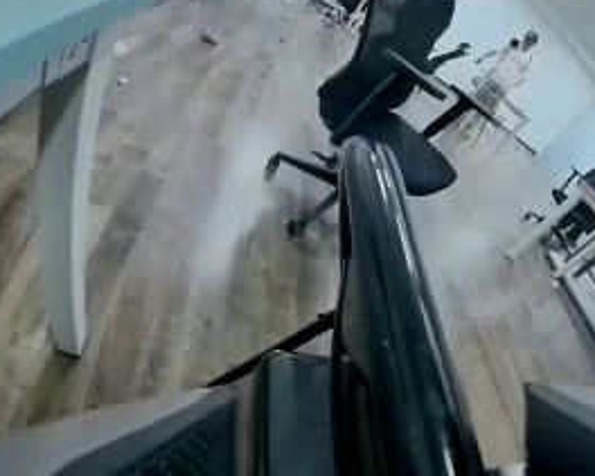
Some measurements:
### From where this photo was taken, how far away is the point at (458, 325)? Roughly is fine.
about 1.4 m

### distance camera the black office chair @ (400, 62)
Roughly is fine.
about 0.9 m

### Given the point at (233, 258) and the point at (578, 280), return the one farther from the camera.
the point at (578, 280)

